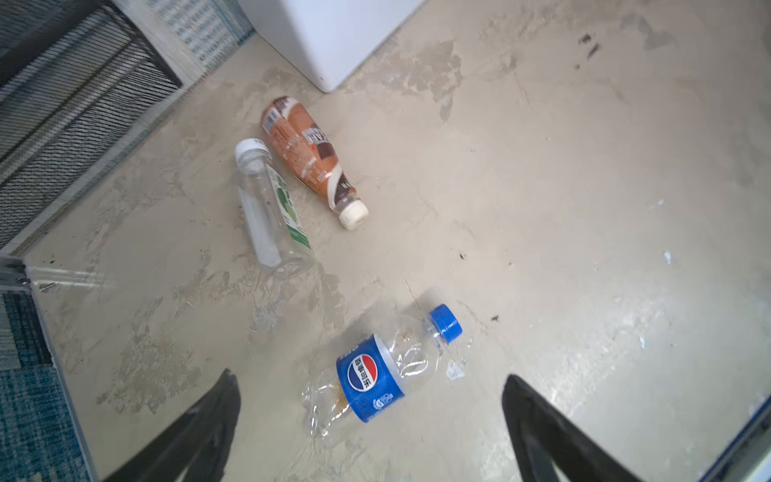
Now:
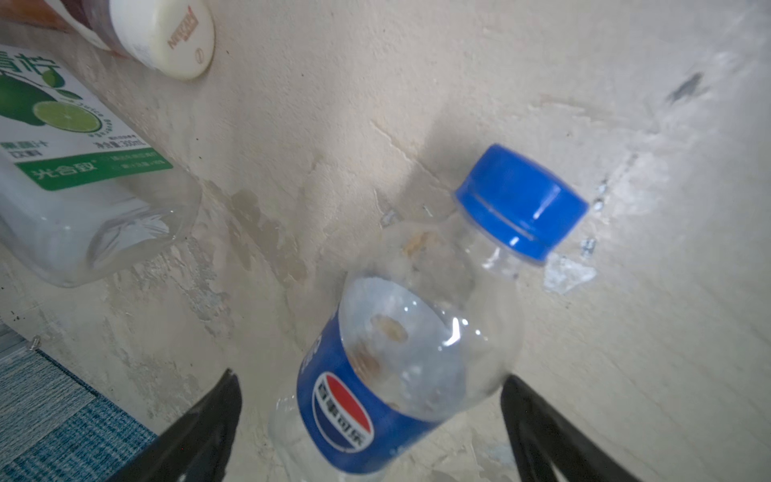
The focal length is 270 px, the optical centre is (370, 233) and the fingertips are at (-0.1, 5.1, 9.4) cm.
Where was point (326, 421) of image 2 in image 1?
[355, 374]
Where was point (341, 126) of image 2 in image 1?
[392, 275]
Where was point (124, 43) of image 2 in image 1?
[342, 214]
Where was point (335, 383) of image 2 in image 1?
[367, 358]
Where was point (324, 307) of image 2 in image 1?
[341, 349]
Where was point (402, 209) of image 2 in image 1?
[402, 315]
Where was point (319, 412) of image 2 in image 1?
[352, 371]
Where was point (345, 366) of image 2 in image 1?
[376, 352]
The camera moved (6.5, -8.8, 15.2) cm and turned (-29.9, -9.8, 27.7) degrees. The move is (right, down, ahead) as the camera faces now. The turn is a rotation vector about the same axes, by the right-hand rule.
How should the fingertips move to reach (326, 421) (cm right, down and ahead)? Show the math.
Match in image 1: (355, 374)
Lens distortion: small
With the camera's turn undone = (355, 374) rotated by (29.9, 9.8, -27.7) degrees = (429, 209)
Shift in y = 209 - 421 = -212 px
Pixels from centre = 209 - 233 = -24 px
Depth = (focal length × move down - pixels from centre × move ahead) / shift = (270 × (-8.8) - (-24) × 15.2) / (-212) = (-2376 - (-364.8)) / (-212) = -2011.2 / (-212) = 9.5 cm
Right of the camera ≈ -1.5 cm
Down from the camera ≈ 6.2 cm
From the fingertips = (right, down, depth) - fingertips = (-1.5, 6.2, 9.5) - (-0.1, 5.1, 9.4) = (-1.4, 1.1, 0.1) cm
If I closed now, would that point be between the fingertips? maybe
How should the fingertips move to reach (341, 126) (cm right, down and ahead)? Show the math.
Match in image 1: (392, 275)
Lens distortion: small
With the camera's turn undone = (392, 275) rotated by (29.9, 9.8, -27.7) degrees = (425, 104)
Shift in x = 425 - 341 = 84 px
Pixels from centre = 425 - 370 = 55 px
Depth = (focal length × move right - pixels from centre × move ahead) / shift = (270 × 6.5 - 55 × 15.2) / 84 = (1755 - 836) / 84 = 919 / 84 = 10.9 cm
Right of the camera ≈ -1.2 cm
Down from the camera ≈ -4.1 cm
From the fingertips = (right, down, depth) - fingertips = (-1.2, -4.1, 10.9) - (-0.1, 5.1, 9.4) = (-1.1, -9.2, 1.5) cm
If I closed now, would that point be between the fingertips? no
